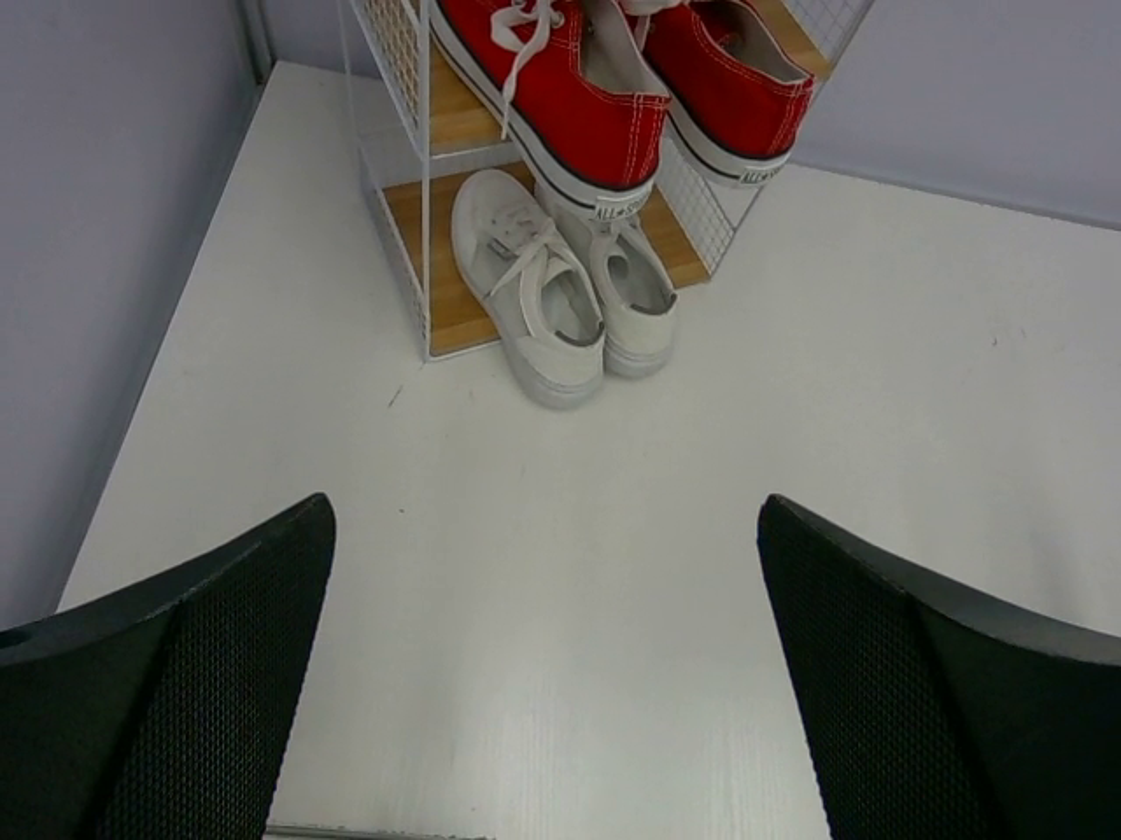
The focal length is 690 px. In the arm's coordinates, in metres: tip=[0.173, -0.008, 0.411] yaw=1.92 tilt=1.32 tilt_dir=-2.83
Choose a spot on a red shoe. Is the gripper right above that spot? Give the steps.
Red shoe: pixel (557, 70)
Going straight down, the gripper lands at: (470, 678)
Gap right in the image ≈ 0.019 m
Gap up in the image ≈ 0.281 m
Image right, in the arm's axes = (cos(yaw), sin(yaw)) = (cos(1.92), sin(1.92)) = (-0.342, 0.940)
Image up, in the arm's axes = (-sin(yaw), cos(yaw)) = (-0.940, -0.342)
Move = gap right · image right + gap up · image up = 0.019 · (-0.342, 0.940) + 0.281 · (-0.940, -0.342) = (-0.271, -0.078) m
Target = tip + move = (0.173, -0.008) + (-0.271, -0.078) = (-0.098, -0.086) m
Distance to move = √((-0.271)² + (-0.078)²) = 0.282 m
Lined up (within 0.02 m)? 0.282 ≥ 0.02, so no
